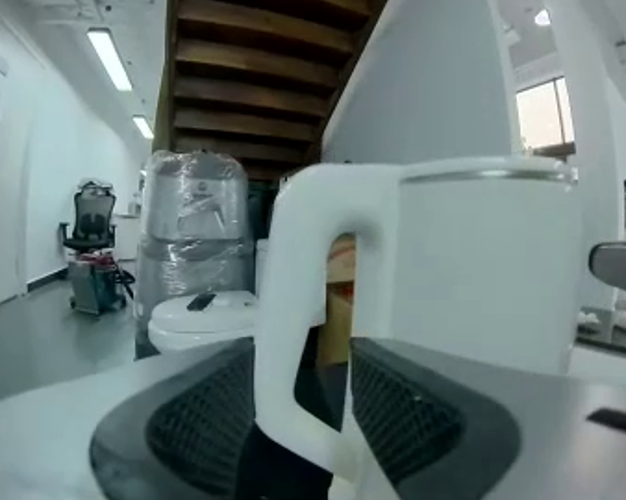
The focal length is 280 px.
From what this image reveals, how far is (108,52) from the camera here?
1.83 meters

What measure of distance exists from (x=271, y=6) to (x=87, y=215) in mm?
3353

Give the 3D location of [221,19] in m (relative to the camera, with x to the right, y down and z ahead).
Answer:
(-0.547, -1.352, 1.258)

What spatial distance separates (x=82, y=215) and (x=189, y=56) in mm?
2788

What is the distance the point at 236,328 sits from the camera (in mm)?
925

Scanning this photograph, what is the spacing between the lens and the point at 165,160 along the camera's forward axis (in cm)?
118.9

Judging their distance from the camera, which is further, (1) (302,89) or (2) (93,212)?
(2) (93,212)

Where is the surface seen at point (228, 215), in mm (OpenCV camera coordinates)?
(-417, -163, 1339)

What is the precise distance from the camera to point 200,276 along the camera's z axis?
1.31 m

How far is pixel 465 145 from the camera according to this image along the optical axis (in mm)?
1144

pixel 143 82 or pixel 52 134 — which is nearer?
pixel 52 134

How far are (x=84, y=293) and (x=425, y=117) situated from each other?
2617 millimetres

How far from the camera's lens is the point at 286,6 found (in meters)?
1.33

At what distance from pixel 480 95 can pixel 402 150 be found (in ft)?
1.88

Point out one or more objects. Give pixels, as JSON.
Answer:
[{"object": "handle", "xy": [313, 317]}]

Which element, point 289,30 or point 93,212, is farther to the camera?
point 93,212

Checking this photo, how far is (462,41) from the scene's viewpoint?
1029mm

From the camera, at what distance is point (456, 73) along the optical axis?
43.59 inches
